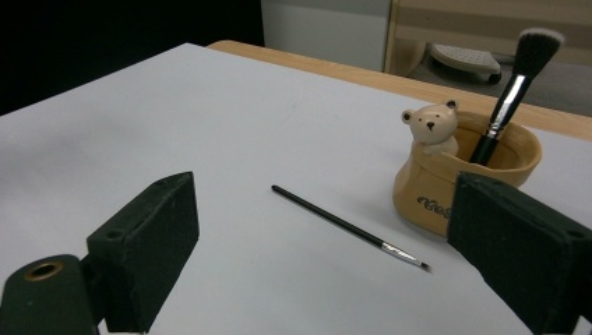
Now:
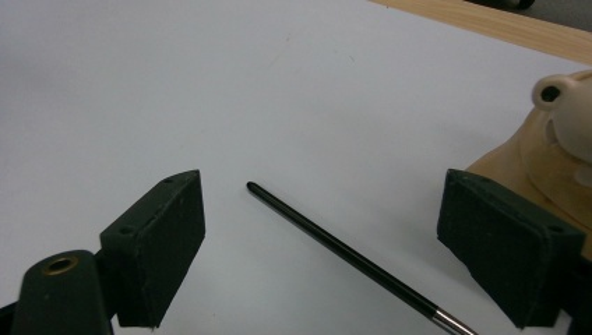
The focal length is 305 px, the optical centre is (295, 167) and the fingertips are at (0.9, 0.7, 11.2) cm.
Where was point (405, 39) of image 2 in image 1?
[372, 104]
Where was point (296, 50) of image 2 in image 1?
[300, 113]
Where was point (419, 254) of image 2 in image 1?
[379, 219]
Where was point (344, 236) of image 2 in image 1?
[335, 212]
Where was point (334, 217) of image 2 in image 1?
[328, 203]
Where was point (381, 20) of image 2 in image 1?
[357, 93]
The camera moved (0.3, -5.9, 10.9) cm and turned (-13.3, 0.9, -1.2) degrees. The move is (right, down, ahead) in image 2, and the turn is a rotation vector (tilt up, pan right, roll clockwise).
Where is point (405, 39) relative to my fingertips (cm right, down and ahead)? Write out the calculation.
In image 1: (372, 104)
Lens distortion: small
Corrected for the turn = (372, 104) rotated by (13.3, -0.9, 1.2) degrees = (375, 27)
Parallax in x = 375 - 405 = -30 px
Pixels from centre = 375 - 295 = 80 px
Depth = (focal length * move right - pixels from centre * move ahead) / parallax = (305 * 0.3 - 80 * 10.9) / (-30) = (91.5 - 872) / (-30) = -780.5 / (-30) = 26.0 cm
Right of the camera ≈ 9.5 cm
Down from the camera ≈ -11.0 cm
Offset = (right, down, depth) - fingertips = (9.5, -11.0, 26.0) - (0.9, 0.7, 11.2) = (8.6, -11.7, 14.8) cm
Would closing now pinch that exact spot? no
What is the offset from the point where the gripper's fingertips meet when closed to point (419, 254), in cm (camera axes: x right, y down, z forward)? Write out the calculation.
In image 1: (379, 219)
Lens distortion: small
Corrected for the turn = (379, 219) rotated by (13.3, -0.9, 1.2) degrees = (372, 149)
Parallax in y = 149 - 254 = -105 px
Pixels from centre = 149 - 167 = -18 px
Depth = (focal length * move down - pixels from centre * move ahead) / parallax = (305 * (-5.9) - (-18) * 10.9) / (-105) = (-1799.5 - (-196.2)) / (-105) = -1603.3 / (-105) = 15.3 cm
Right of the camera = (x - centre x) * depth / focal length = (419 - 295) * 15.3 / 305 = 6.2 cm
Down from the camera = (y - centre y) * depth / focal length = (254 - 167) * 15.3 / 305 = 4.4 cm
Offset = (right, down, depth) - fingertips = (6.2, 4.4, 15.3) - (0.9, 0.7, 11.2) = (5.3, 3.7, 4.1) cm
Would closing now pinch that exact spot? no
